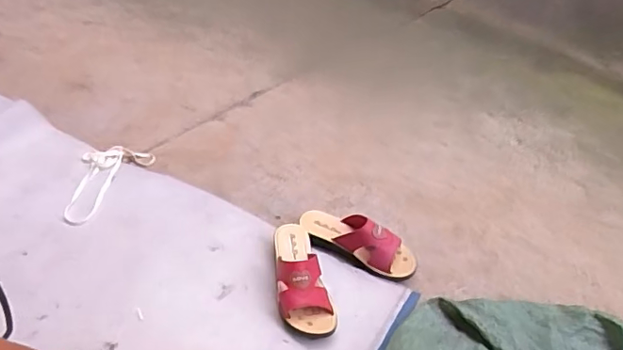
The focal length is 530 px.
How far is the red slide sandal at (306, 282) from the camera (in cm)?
90.8
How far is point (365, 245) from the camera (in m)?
0.93
